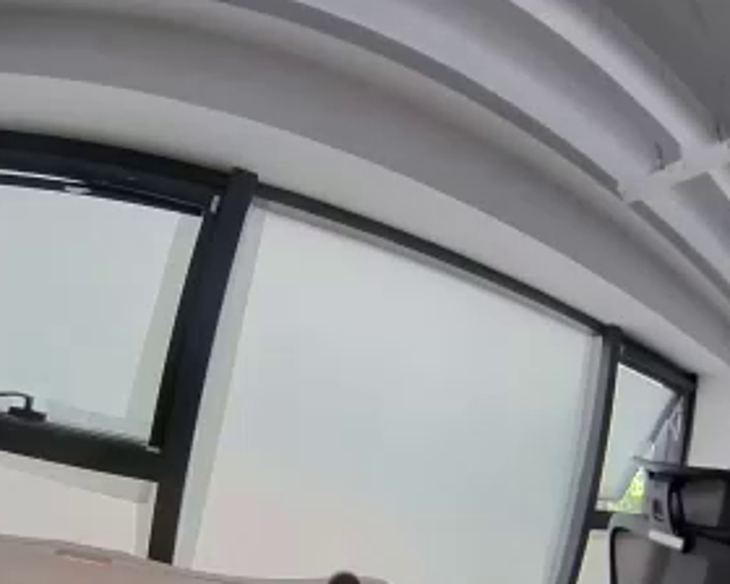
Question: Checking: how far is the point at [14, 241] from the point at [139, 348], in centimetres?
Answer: Around 52.3 centimetres, point to point.

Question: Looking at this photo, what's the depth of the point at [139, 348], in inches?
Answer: Looks like 41.1 inches.

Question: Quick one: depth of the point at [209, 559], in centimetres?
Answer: Estimated at 94.3 centimetres.

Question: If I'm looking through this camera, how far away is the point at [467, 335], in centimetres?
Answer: Estimated at 147.0 centimetres.

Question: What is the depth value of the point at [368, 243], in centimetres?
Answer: Somewhere near 140.2 centimetres.

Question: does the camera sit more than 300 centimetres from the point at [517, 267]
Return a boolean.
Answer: false

